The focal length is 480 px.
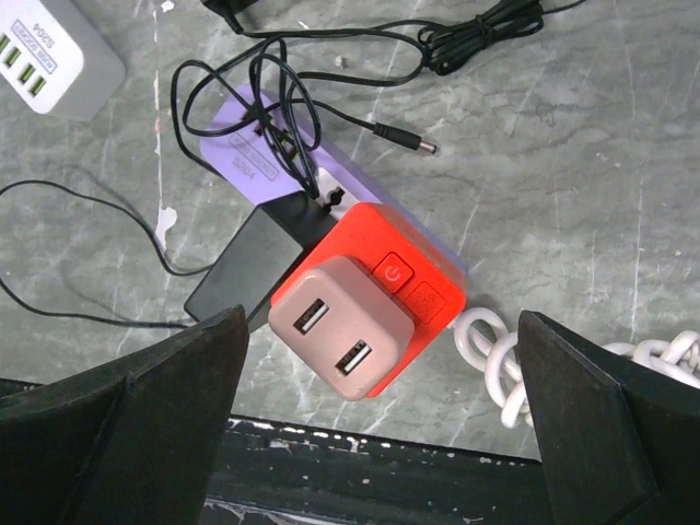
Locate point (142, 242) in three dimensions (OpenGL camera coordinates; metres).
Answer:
(-0.133, 0.013, -0.323)

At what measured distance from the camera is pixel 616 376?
0.275ft

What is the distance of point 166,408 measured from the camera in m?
0.103

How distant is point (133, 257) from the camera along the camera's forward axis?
327mm

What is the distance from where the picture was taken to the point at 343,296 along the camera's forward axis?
0.475 ft

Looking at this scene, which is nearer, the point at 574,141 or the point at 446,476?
the point at 574,141

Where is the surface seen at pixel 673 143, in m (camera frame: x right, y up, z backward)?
(0.165, 0.061, -0.224)

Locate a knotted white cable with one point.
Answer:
(503, 366)

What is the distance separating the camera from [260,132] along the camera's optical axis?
0.254 metres

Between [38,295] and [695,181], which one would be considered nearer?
[695,181]

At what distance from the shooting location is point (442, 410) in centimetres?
28.3

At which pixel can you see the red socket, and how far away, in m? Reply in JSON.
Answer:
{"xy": [416, 279], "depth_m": 0.174}

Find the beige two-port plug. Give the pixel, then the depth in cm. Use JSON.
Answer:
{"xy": [339, 341], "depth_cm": 14.7}

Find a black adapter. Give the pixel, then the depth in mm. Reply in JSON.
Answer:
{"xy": [244, 279], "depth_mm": 218}

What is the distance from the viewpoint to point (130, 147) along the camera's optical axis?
31.4cm

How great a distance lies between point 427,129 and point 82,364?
28.9cm

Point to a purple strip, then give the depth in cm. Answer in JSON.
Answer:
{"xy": [246, 159], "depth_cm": 25.9}

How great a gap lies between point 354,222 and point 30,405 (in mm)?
113

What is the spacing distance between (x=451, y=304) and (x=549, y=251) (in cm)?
10.5

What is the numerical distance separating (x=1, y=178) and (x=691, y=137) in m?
0.426

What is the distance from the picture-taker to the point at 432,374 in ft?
0.923

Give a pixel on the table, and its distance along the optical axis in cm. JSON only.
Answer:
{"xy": [640, 164], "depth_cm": 22.9}

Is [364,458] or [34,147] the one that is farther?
[34,147]
